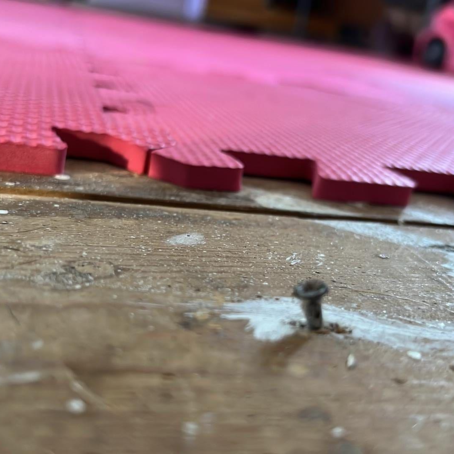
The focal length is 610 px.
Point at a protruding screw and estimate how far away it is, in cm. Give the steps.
Position in the image: (311, 301)
Edges: (310, 278), (315, 330)
Size in pixels = √((315 - 310)² + (330 - 278)²) = 52 px
True size ≈ 1.2 cm
Depth = focal length × true size / size in pixels = 610 × 1.2 / 52 = 14.1 cm
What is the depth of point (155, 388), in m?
0.125
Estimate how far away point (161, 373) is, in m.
0.128
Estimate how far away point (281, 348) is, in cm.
14.0
